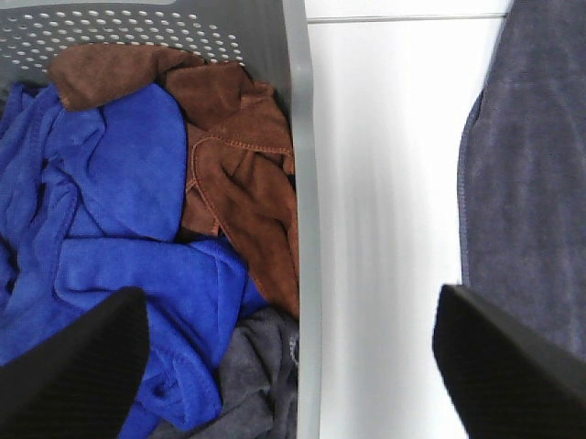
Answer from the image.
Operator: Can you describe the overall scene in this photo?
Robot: A grey bin with a perforated side holds a jumble of crumpled cloths in several colours, and it sits beside a plain white surface. Another dark grey cloth lies on the right. Two dark gripper fingers reach in from the bottom of the view.
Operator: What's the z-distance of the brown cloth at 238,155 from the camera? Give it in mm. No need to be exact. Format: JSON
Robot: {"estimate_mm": 310}
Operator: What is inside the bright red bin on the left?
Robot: The bin on the left is grey, not red, and it holds crumpled cloths.
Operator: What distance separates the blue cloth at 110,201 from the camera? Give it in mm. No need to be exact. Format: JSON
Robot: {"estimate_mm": 298}
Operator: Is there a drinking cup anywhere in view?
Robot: No, there isn't one.
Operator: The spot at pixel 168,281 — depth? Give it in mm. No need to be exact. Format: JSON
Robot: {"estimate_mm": 283}
